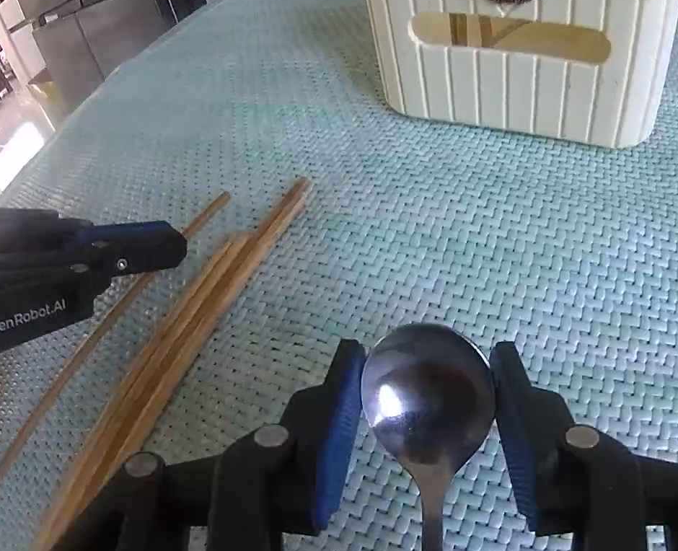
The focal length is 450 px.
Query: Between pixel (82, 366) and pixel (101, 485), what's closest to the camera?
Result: pixel (101, 485)
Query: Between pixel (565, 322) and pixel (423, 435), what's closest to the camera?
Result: pixel (423, 435)
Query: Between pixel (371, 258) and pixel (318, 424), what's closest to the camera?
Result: pixel (318, 424)
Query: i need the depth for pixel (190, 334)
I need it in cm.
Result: 18.6
